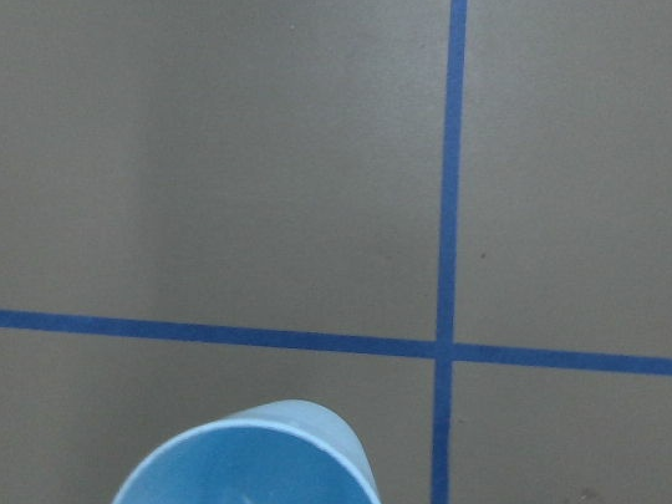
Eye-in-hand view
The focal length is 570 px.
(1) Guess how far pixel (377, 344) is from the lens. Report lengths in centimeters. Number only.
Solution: 32.7
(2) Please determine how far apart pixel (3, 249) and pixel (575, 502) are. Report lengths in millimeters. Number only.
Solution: 351
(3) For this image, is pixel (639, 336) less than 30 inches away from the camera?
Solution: Yes.
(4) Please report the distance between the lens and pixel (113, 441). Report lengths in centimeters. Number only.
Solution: 31.3
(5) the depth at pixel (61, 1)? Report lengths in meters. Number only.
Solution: 0.341
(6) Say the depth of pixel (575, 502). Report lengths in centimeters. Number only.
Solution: 32.3
